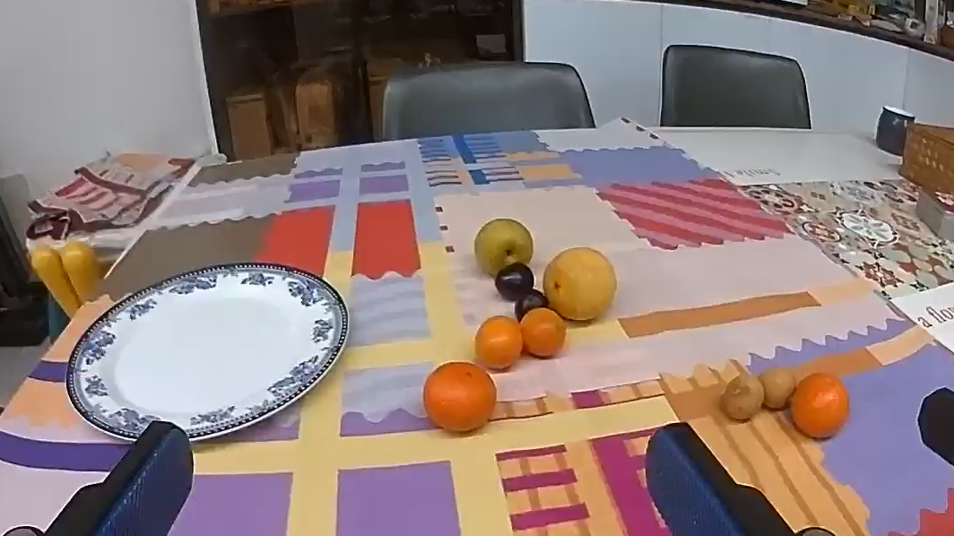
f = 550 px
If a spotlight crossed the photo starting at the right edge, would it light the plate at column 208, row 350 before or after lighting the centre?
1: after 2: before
1
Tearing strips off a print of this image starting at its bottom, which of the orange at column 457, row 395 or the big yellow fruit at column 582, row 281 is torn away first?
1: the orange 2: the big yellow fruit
1
